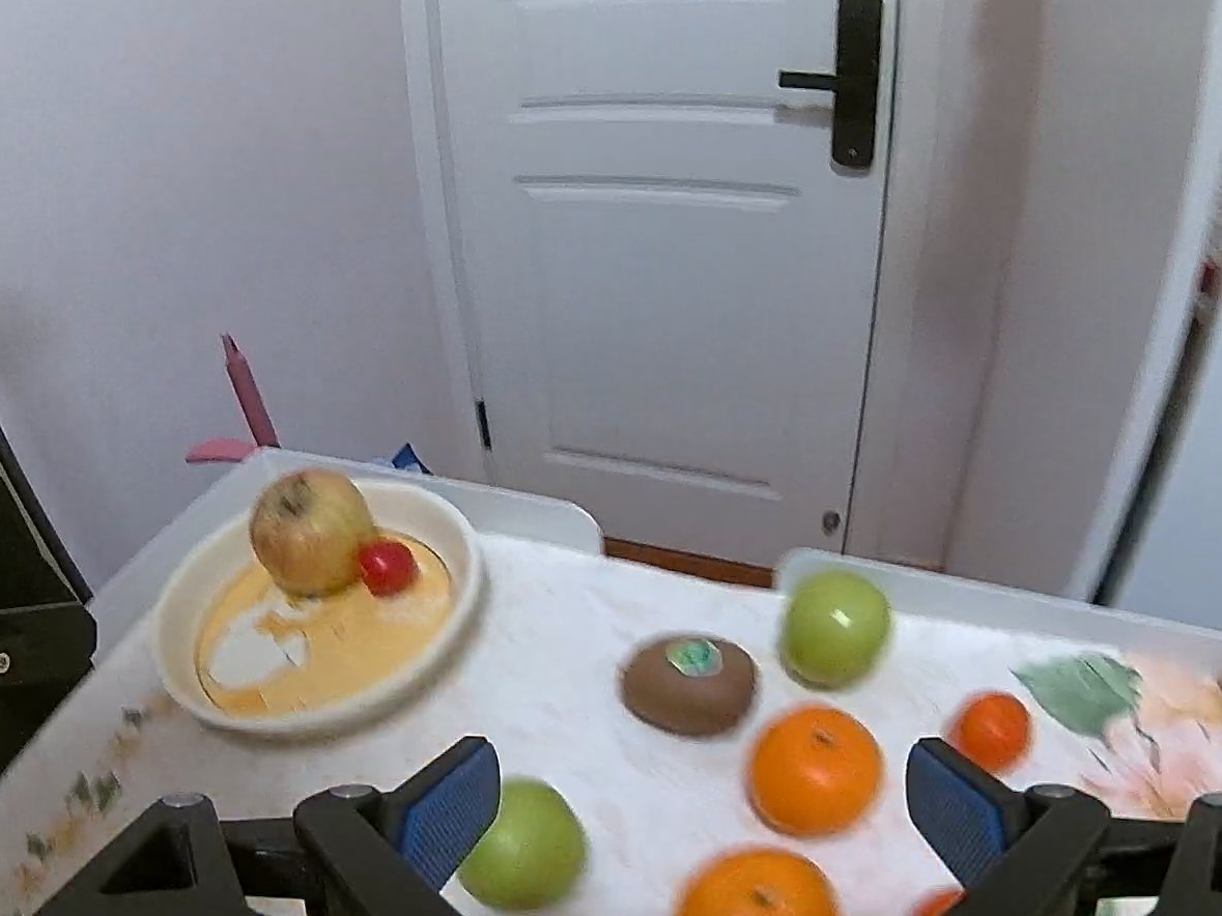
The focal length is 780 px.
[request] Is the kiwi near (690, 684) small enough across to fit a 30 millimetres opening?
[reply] no
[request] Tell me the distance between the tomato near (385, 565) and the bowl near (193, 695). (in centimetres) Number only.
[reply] 13.4
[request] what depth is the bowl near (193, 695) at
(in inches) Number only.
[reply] 13.4
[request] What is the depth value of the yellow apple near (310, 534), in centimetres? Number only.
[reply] 39.1
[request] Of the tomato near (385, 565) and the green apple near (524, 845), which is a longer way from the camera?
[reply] tomato
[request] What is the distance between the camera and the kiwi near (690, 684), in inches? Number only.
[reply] 13.6
